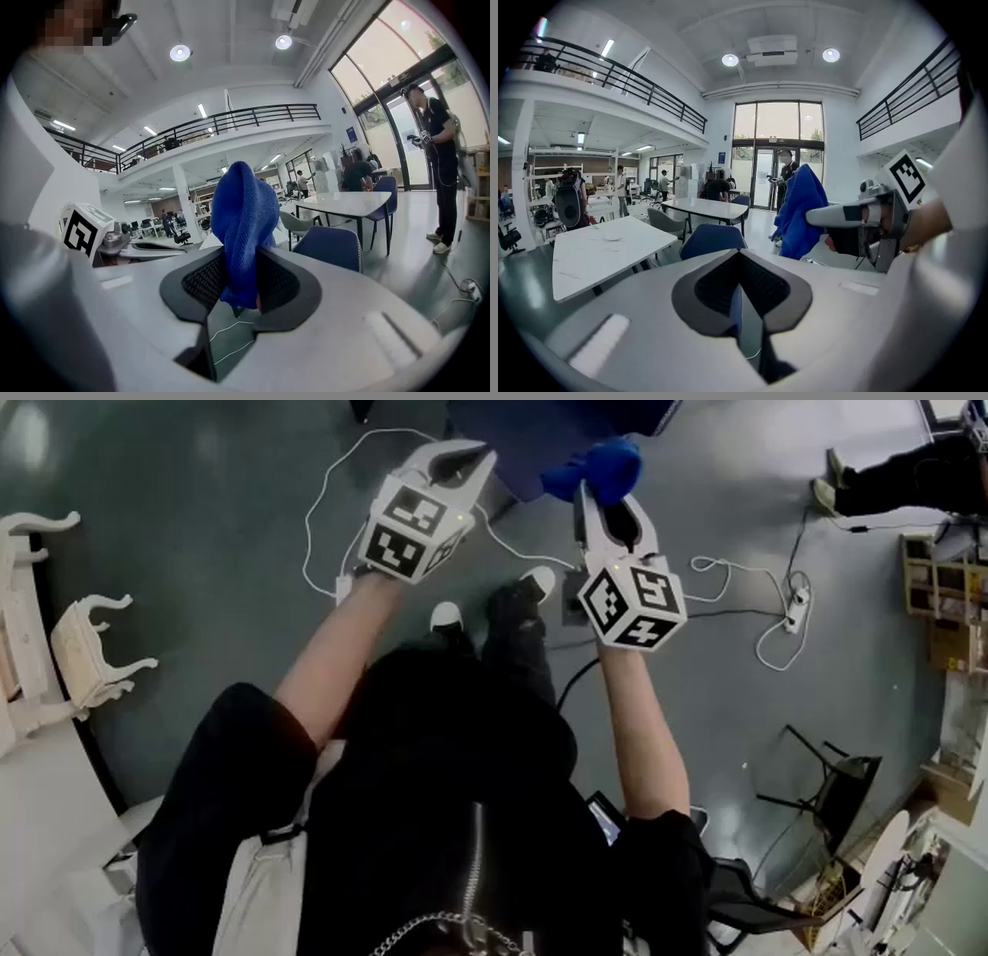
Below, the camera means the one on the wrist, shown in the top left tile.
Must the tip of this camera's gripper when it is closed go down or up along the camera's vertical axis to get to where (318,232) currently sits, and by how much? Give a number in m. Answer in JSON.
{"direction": "down", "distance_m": 0.181}

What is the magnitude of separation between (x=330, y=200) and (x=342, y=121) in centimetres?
366.2

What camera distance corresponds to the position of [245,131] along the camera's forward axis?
308.9 centimetres

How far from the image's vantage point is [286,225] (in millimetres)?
1364

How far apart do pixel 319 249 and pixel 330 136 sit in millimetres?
4818

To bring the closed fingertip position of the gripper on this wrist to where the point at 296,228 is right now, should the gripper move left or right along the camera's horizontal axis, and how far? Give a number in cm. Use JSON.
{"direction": "right", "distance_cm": 61.6}

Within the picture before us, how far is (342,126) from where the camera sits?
287.5 centimetres

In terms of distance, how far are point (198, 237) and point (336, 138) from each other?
224.48 inches

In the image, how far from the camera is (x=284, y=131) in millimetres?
3255

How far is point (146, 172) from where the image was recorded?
2.97 metres

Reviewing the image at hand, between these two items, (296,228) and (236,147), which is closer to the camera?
(296,228)

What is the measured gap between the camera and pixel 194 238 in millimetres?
3156

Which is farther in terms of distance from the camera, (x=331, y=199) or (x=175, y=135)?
(x=175, y=135)

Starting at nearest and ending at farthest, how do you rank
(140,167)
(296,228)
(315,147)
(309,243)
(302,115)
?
(309,243), (296,228), (140,167), (302,115), (315,147)

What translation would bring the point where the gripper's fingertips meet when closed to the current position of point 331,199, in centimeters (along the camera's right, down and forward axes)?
(113.4, 4.0, 116.9)

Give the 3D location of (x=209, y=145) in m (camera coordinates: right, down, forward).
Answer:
(-0.978, -1.333, 3.065)

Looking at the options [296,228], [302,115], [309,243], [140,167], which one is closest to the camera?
[309,243]

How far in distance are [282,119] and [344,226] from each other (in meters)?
3.62

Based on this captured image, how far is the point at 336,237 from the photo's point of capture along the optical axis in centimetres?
47.3

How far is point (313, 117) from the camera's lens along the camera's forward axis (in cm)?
358.2

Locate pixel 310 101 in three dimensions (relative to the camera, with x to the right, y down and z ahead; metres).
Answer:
(2.792, -3.777, 3.672)

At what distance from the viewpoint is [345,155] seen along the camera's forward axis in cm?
281.3

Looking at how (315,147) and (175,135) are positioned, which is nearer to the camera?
(175,135)

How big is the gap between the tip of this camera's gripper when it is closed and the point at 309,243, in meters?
0.70

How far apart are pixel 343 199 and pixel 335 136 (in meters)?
3.75

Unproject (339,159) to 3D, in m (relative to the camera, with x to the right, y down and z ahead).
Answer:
(2.980, -1.018, 2.940)

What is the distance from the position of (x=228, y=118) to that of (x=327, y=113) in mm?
3643
